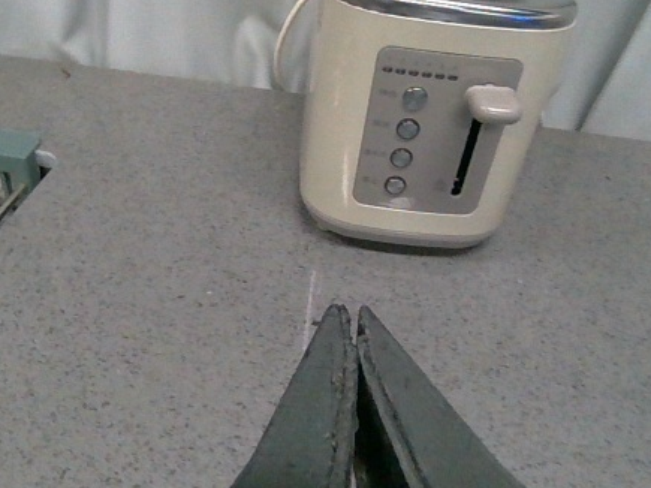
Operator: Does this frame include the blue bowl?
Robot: nope
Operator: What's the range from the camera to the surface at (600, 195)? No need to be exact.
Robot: 55 cm
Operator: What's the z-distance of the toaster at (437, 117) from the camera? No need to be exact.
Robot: 36 cm
